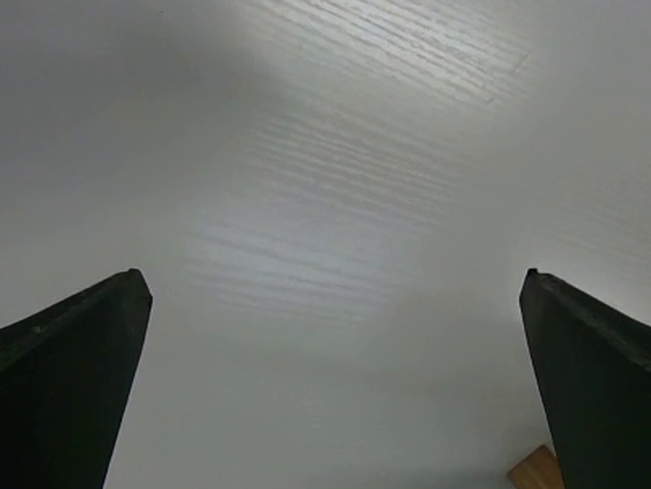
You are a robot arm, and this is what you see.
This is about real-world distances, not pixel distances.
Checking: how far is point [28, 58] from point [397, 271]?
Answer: ~16.5 cm
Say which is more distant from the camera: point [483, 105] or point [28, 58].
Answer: Point [483, 105] is further away.
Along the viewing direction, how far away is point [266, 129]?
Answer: The depth is 22.8 cm.
